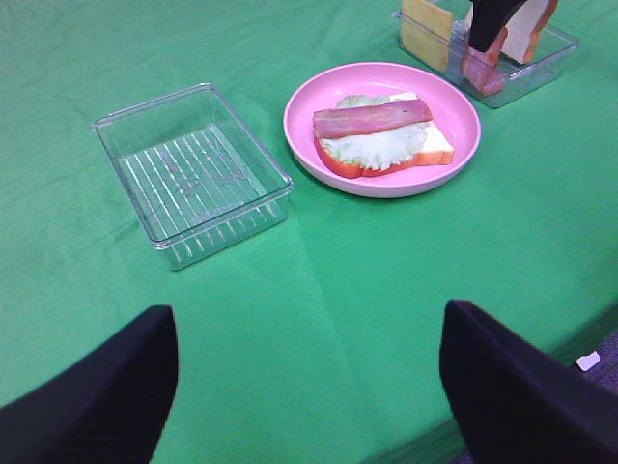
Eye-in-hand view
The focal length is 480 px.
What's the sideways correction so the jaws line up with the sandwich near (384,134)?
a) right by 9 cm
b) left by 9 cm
a)
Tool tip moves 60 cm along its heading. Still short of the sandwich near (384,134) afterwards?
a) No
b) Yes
a)
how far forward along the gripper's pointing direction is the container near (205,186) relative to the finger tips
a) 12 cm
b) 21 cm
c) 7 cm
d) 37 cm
d)
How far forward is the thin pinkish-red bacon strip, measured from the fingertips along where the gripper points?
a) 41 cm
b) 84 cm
a)
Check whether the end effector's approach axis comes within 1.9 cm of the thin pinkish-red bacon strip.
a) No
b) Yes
a)
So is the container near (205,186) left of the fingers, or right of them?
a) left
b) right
a)
